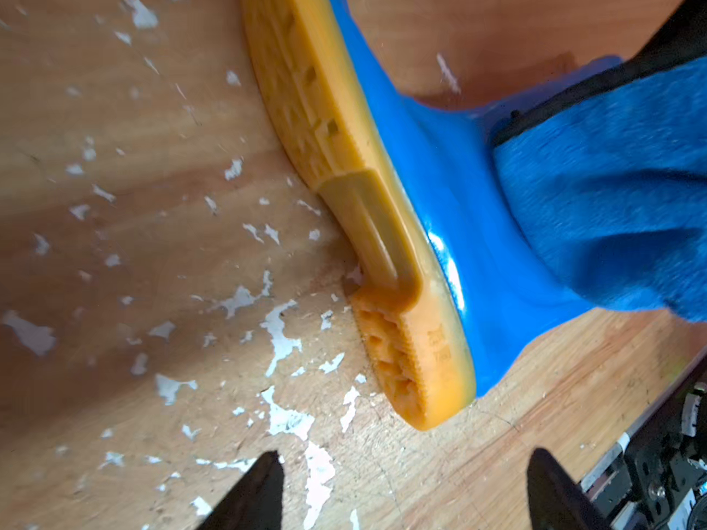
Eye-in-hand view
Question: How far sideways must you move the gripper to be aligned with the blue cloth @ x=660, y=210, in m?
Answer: 0.114 m to the right, more or less.

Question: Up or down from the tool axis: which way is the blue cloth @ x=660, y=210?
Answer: The gripper should go up.

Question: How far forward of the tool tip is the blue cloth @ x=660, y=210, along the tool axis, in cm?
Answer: Close to 9.2 cm.

